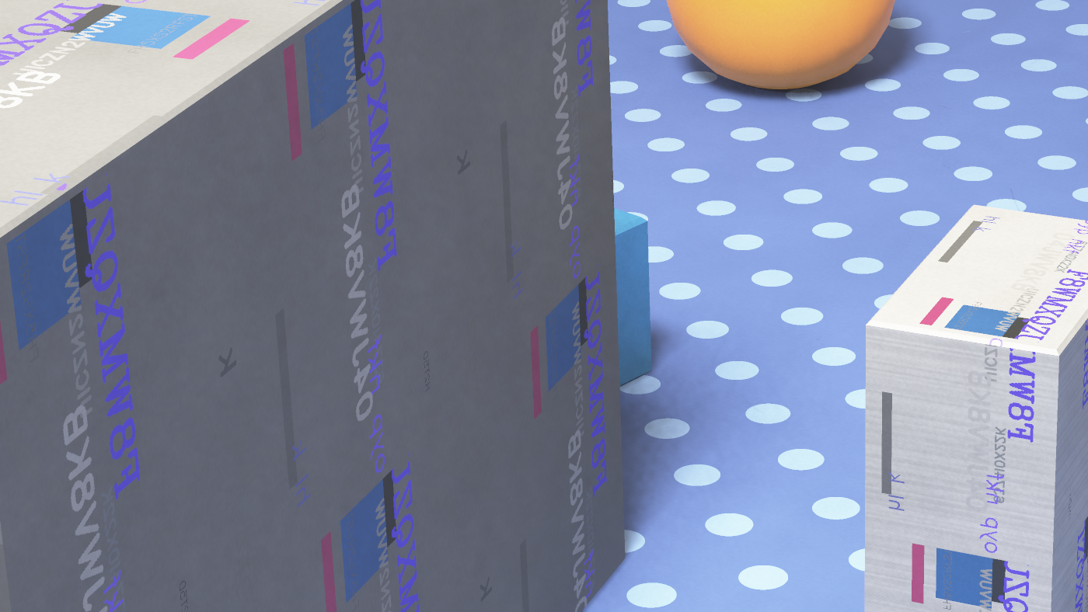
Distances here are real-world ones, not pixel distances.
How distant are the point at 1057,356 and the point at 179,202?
0.188 meters

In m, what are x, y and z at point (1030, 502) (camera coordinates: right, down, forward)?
(0.092, 0.037, 0.598)

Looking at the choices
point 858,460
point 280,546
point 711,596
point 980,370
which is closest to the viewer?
point 280,546

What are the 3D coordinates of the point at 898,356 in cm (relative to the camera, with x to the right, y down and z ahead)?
(6.7, 0.9, 59.8)

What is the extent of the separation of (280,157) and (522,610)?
15.1cm

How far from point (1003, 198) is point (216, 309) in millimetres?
396

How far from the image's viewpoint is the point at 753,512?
687 millimetres

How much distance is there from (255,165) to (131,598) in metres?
0.070

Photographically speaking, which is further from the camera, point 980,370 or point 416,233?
point 980,370

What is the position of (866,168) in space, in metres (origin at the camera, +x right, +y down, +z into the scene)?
(0.088, -0.038, 0.864)

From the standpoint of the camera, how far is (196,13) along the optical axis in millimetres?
506

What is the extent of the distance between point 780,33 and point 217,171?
1.406 feet

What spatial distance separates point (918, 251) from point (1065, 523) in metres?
0.214

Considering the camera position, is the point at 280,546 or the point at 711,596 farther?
the point at 711,596

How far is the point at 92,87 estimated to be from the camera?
0.477 metres

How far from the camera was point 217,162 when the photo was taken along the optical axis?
1.575 feet

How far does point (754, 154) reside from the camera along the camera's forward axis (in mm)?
877

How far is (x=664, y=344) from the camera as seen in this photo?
2.515 ft

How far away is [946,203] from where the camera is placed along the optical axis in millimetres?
839

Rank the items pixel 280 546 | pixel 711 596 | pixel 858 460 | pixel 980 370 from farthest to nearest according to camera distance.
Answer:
pixel 858 460 > pixel 711 596 > pixel 980 370 > pixel 280 546

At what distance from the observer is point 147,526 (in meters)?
0.475

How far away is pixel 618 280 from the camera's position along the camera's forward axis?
0.733 metres
